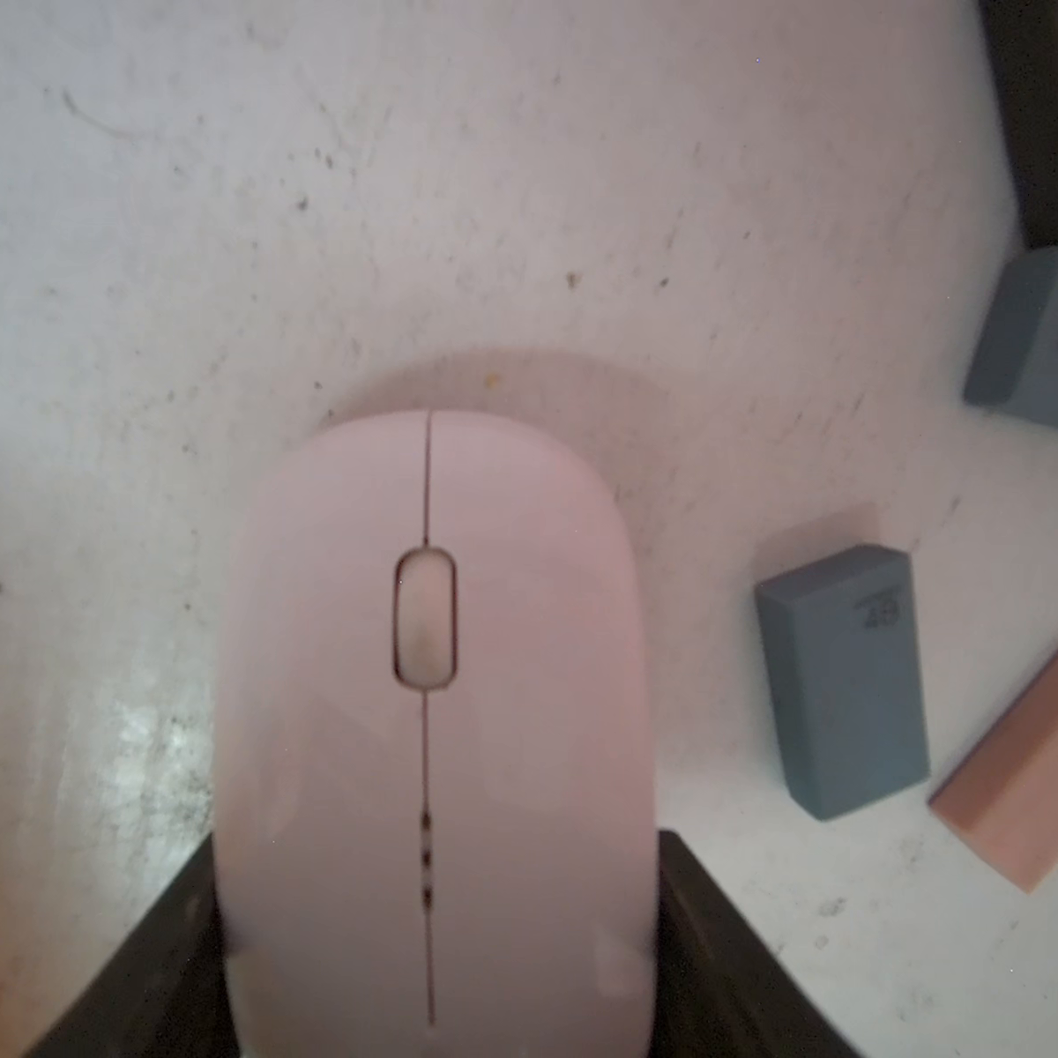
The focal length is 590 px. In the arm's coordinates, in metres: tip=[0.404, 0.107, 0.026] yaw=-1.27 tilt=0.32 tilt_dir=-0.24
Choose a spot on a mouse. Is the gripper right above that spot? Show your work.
Mouse: pixel (404, 641)
Spot straight below the gripper: (453, 800)
Offset right in the image ≈ -0.011 m
Offset up in the image ≈ 0.040 m
Image right, in the arm's axes = (cos(yaw), sin(yaw)) = (cos(-1.27), sin(-1.27)) = (0.296, -0.955)
Image up, in the arm's axes = (-sin(yaw), cos(yaw)) = (0.955, 0.296)
Move = offset right × image right + offset up × image up = -0.011 × (0.296, -0.955) + 0.040 × (0.955, 0.296) = (0.035, 0.022) m
Target = tip + move = (0.404, 0.107) + (0.035, 0.022) = (0.439, 0.129) m
Distance to move = √(0.035² + 0.022²) = 0.041 m
Lined up (within 0.02 m)? 0.041 ≥ 0.02, so no
